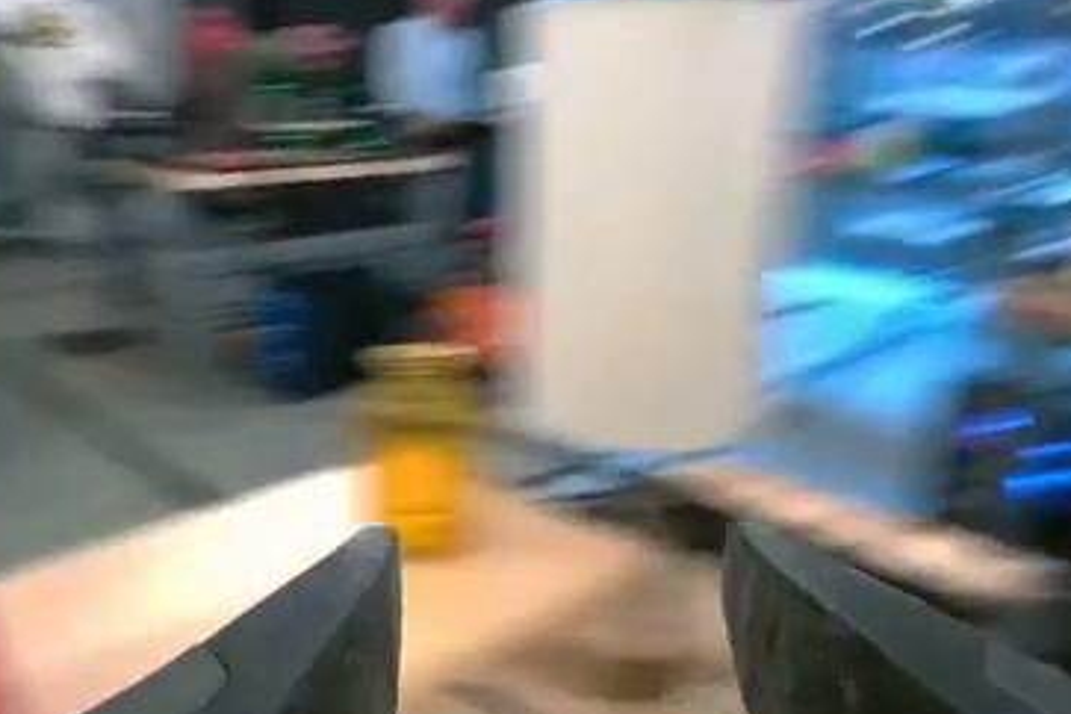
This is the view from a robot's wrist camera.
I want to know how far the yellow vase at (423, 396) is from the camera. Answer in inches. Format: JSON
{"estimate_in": 18.0}

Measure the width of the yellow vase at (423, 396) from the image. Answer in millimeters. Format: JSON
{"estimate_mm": 49}

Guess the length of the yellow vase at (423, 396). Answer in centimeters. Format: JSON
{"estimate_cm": 10.0}

